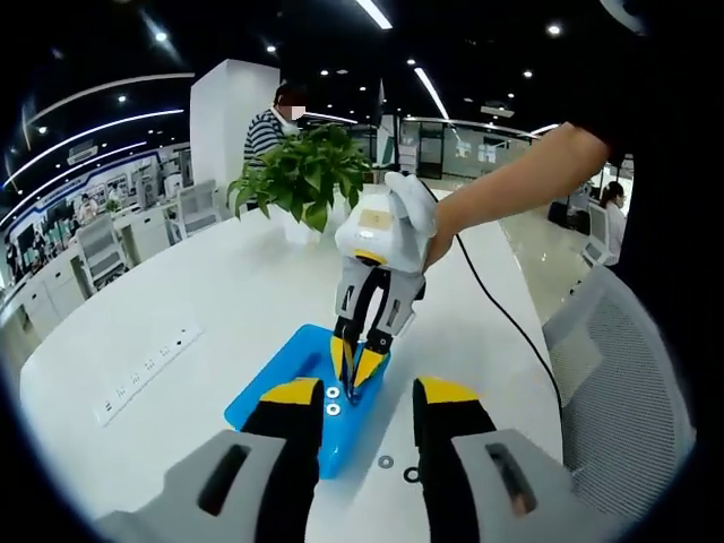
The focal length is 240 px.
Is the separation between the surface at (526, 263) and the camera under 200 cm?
No.
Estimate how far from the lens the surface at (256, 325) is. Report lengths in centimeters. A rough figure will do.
37
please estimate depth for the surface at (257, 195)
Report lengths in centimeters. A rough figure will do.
57
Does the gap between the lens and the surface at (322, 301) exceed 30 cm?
Yes.
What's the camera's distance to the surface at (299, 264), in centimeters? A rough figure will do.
57
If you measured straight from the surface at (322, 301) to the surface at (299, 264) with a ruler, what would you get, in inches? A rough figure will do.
7
